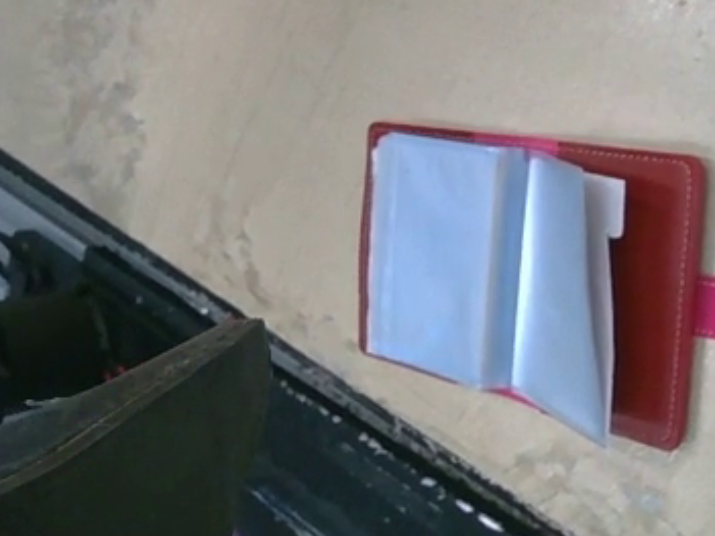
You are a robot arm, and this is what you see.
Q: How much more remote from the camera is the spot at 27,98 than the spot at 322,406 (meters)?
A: 0.166 m farther.
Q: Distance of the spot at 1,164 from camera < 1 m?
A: Yep
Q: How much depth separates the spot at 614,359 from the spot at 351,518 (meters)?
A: The spot at 351,518 is 0.115 m farther back.
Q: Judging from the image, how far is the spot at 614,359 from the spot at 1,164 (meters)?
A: About 0.475 m.
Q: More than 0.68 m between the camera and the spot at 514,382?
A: Nope
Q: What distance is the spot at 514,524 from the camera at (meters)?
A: 0.364 m or so.
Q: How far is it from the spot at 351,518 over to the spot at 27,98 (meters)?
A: Best guess: 0.351 m.
